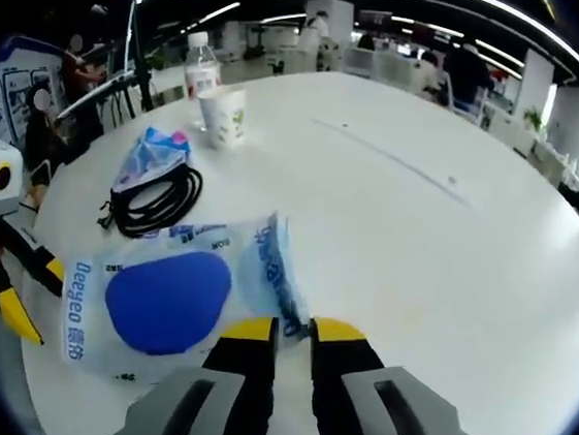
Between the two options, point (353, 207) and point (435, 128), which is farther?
point (435, 128)

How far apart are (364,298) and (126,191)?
26.5 centimetres

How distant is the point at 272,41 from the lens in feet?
12.749

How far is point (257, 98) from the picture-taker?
476mm

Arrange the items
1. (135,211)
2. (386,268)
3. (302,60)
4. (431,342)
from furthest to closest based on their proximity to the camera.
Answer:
1. (302,60)
2. (135,211)
3. (386,268)
4. (431,342)

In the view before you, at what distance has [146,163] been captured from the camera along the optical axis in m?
0.203

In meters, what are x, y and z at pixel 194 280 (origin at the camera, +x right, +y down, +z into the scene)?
(-0.066, 0.043, 0.137)

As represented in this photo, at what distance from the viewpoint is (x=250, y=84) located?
0.621 meters

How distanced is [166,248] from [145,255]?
0.022 metres

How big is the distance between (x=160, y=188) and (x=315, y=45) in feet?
11.726

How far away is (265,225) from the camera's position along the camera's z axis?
0.571ft

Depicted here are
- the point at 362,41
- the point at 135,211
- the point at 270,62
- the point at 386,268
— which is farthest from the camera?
the point at 270,62

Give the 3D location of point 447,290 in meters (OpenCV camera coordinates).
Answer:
(0.130, 0.059, 0.138)

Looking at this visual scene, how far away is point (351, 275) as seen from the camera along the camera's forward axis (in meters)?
0.154

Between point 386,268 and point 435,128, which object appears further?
point 435,128

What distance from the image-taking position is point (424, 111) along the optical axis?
0.487 metres

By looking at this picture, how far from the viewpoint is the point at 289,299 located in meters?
0.128

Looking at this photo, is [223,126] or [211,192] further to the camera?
[223,126]

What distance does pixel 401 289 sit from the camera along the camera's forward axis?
0.143 m

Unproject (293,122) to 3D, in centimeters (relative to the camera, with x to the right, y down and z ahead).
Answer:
(0.7, -16.4, 35.3)

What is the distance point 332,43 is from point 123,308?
12.584ft

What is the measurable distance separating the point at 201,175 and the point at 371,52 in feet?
9.223

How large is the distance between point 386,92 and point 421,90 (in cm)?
189.4
